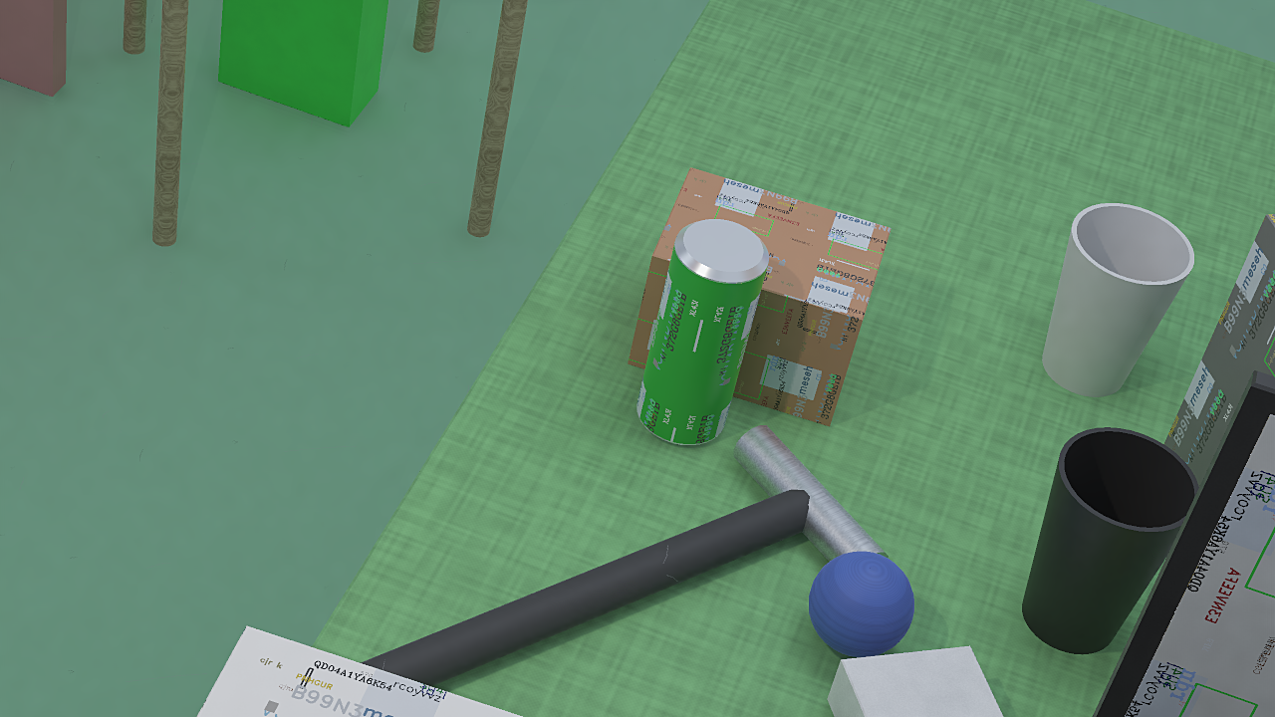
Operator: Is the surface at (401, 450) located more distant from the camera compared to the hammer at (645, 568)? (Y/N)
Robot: Y.
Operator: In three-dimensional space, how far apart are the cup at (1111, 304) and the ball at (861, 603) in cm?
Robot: 29 cm.
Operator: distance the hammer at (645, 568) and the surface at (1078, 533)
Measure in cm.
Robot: 23 cm.
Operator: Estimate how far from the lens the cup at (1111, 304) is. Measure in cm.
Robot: 142 cm.
